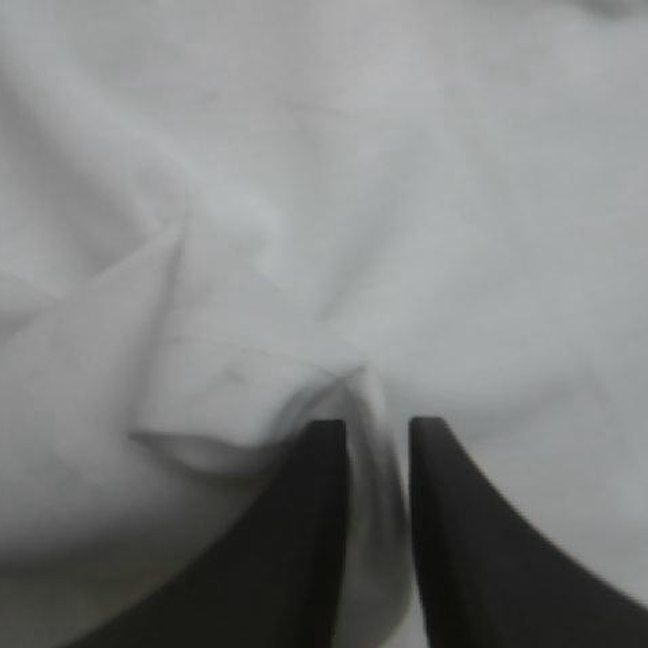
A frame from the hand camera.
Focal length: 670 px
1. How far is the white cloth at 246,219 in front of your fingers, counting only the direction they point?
About 21 millimeters
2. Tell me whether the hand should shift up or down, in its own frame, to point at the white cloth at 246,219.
Up
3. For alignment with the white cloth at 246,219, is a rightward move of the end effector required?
Nope
